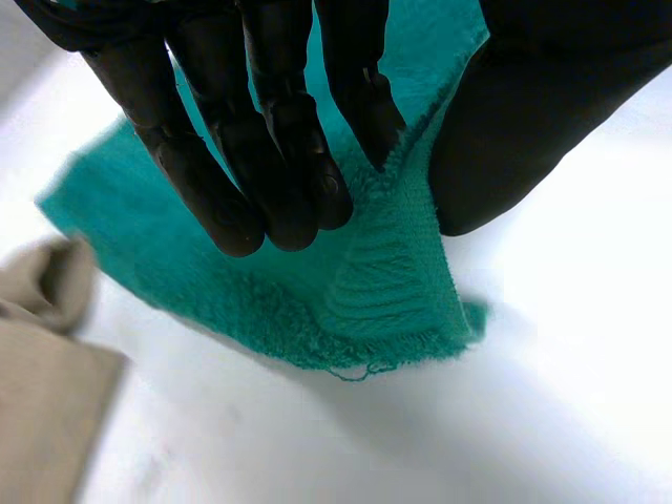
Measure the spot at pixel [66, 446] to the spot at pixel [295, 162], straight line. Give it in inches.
7.3 inches
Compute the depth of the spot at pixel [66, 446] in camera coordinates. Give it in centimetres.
20.2 centimetres
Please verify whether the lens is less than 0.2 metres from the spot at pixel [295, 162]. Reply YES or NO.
YES
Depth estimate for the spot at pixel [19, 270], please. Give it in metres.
0.279 metres
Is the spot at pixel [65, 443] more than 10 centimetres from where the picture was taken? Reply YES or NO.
YES
